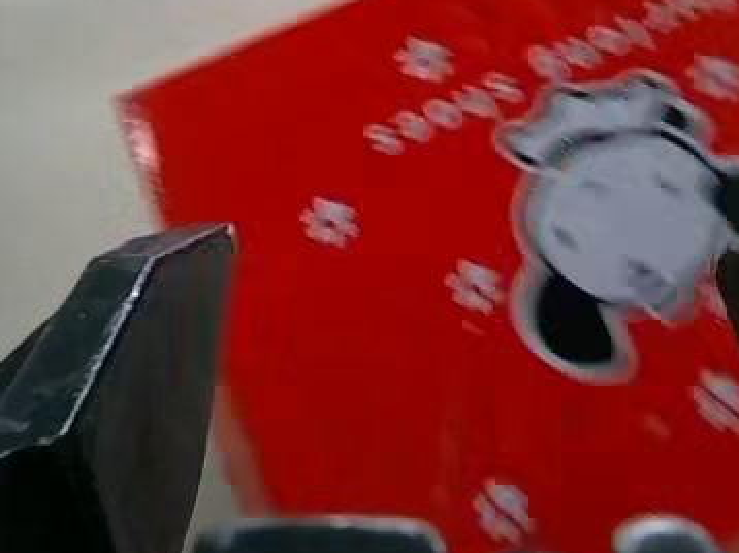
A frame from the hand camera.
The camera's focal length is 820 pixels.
1. distance from camera to the point at (733, 318) (mm)? Digits only.
101
2. I'd like the distance from the camera to the point at (502, 52). Report lengths in mm. Digits only.
201
3. What distance separates the point at (486, 77) from the camera (mm)? Digits only.
199
